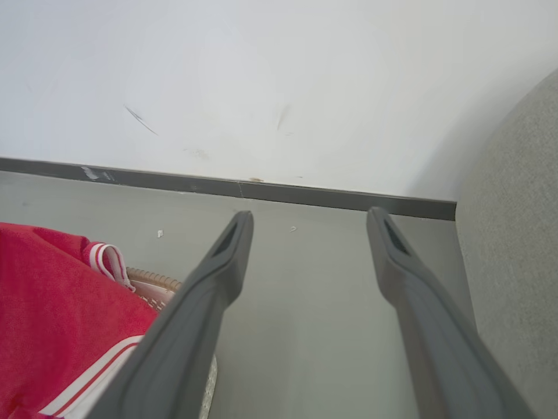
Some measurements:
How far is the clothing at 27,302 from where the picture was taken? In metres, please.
About 0.24 metres.
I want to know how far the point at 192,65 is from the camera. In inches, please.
About 15 inches.
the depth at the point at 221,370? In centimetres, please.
About 38 centimetres.
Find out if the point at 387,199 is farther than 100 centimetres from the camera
No.
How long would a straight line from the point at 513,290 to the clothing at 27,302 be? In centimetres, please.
About 40 centimetres.
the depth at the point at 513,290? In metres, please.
About 0.21 metres.
